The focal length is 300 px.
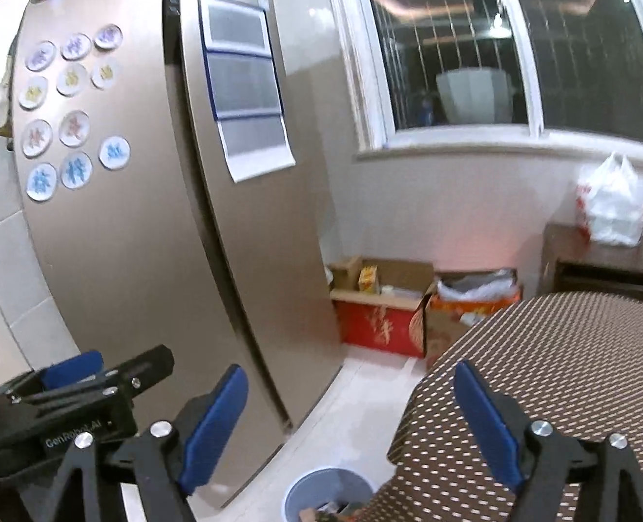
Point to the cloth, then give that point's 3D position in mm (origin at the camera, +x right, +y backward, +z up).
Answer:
[591,375], at (336, -240, -137)

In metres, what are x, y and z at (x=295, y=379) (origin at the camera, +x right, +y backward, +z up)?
(-0.102, -1.058, -0.438)

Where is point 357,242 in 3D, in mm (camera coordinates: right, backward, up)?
(184, -1531, 94)

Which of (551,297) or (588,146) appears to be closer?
(551,297)

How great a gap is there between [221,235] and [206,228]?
48 mm

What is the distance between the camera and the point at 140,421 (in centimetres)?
55.6

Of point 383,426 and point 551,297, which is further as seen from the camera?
point 383,426

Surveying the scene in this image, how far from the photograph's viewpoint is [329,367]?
1.26 meters

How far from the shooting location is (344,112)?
127.4 centimetres

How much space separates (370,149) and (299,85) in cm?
51.1

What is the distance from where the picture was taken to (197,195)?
731 millimetres

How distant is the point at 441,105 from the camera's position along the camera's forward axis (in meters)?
1.19

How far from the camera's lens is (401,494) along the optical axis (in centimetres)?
20.5

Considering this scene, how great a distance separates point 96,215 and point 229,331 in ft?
1.58

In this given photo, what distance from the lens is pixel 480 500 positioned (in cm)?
16.7

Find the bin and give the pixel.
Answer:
(330, 512)

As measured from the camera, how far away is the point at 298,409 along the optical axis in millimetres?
1068

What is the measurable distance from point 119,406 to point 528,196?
1284 millimetres

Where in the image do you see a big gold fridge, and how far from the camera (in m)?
[117,253], 0.538 m

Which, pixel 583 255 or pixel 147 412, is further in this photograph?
pixel 583 255
